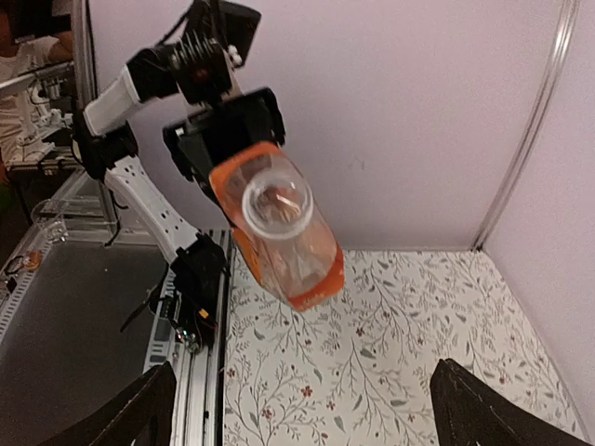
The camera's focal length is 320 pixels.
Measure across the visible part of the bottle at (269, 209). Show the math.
Physical size ≈ 10.0 cm
Edges: (241, 153), (317, 303)
Apparent size = √((317 − 241)² + (303 − 153)²) = 168 px
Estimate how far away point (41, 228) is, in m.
0.629
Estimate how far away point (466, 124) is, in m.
0.642
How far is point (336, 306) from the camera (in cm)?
62.4
